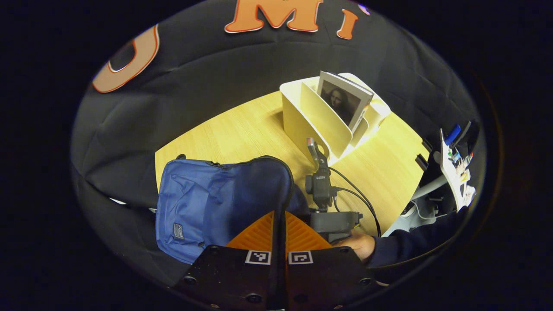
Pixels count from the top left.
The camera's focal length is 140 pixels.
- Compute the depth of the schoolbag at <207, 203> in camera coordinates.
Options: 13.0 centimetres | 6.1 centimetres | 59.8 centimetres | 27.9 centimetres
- 27.9 centimetres
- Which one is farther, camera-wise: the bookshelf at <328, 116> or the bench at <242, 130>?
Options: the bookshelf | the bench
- the bench
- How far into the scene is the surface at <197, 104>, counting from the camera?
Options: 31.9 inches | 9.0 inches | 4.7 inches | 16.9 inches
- 16.9 inches
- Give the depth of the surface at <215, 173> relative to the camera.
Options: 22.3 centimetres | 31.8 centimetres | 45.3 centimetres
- 31.8 centimetres
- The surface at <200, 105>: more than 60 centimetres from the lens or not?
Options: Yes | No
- No
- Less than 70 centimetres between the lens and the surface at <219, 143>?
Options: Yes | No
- Yes
